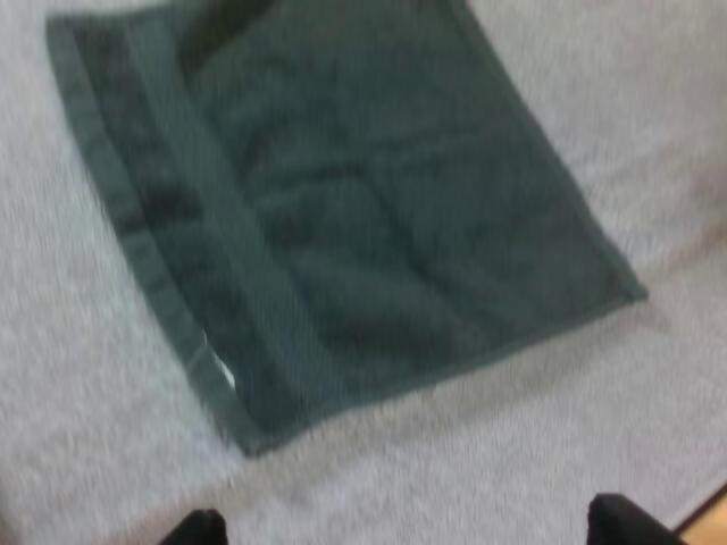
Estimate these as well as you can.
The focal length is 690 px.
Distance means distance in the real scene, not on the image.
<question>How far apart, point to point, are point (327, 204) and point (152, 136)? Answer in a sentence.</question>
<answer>The vector from point (327, 204) to point (152, 136) has a length of 0.095 metres.</answer>
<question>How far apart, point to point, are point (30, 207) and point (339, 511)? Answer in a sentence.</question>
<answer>The vector from point (30, 207) to point (339, 511) has a length of 0.191 metres.</answer>
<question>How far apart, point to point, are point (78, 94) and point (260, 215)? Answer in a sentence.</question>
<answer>The vector from point (78, 94) to point (260, 215) has a length of 0.107 metres.</answer>
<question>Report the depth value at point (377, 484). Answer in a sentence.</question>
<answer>In this image, the depth of point (377, 484) is roughly 0.311 metres.</answer>
